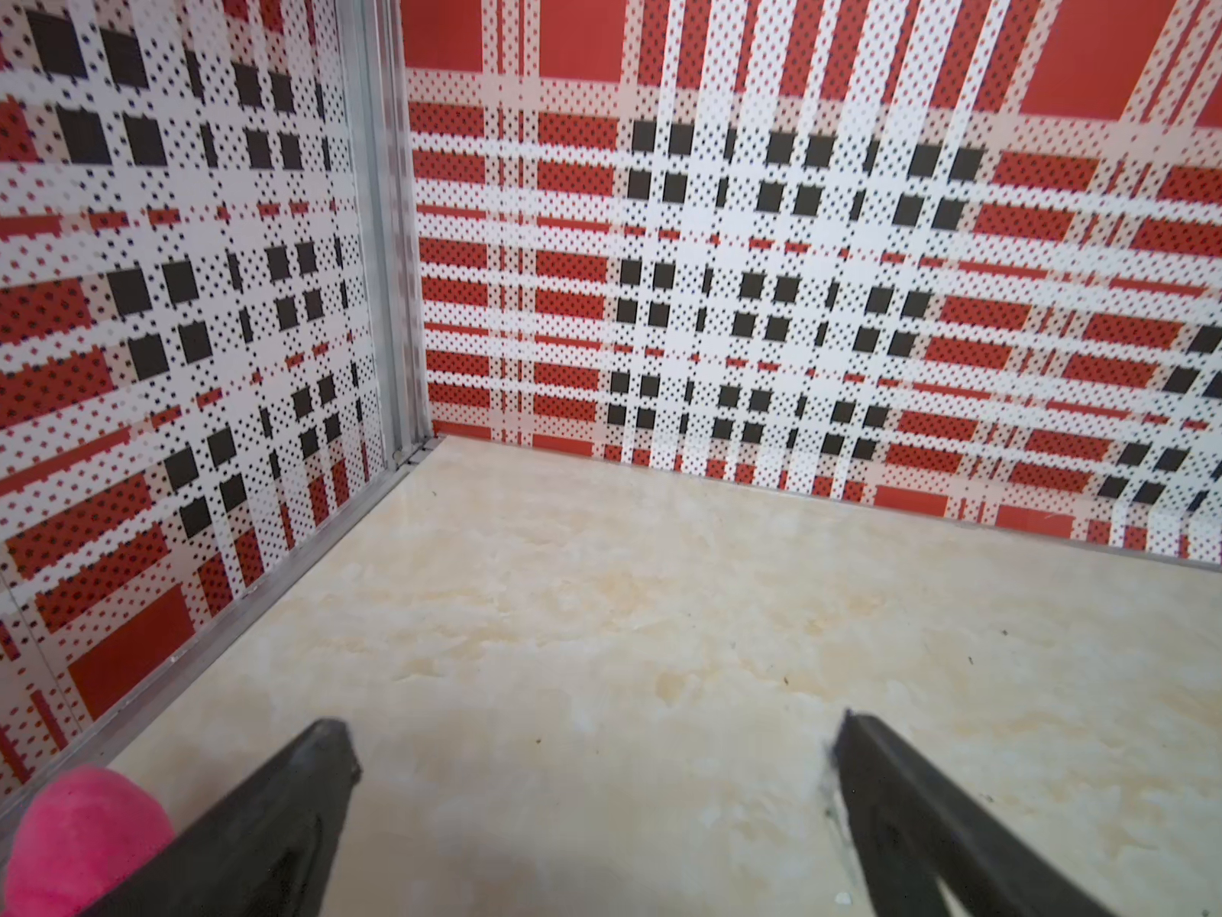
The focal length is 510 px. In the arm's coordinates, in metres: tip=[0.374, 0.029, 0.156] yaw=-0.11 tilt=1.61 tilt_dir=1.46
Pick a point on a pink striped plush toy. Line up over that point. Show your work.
Pink striped plush toy: pixel (79, 834)
Spot straight below the gripper: below the picture
Error right in the picture ≈ -0.140 m
Error up in the picture ≈ 0.026 m
Picture right, in the arm's axes = (cos(yaw), sin(yaw)) = (cos(-0.11), sin(-0.11)) = (0.994, -0.110)
Picture up, in the arm's axes = (-sin(yaw), cos(yaw)) = (0.110, 0.994)
Move = error right × picture right + error up × picture up = -0.140 × (0.994, -0.110) + 0.026 × (0.110, 0.994) = (-0.136, 0.041) m
Goal = tip + move = (0.374, 0.029) + (-0.136, 0.041) = (0.238, 0.070) m
Distance to move = √((-0.136)² + 0.041²) = 0.142 m
Lined up already (within 0.02 m)? 0.142 ≥ 0.02, so no
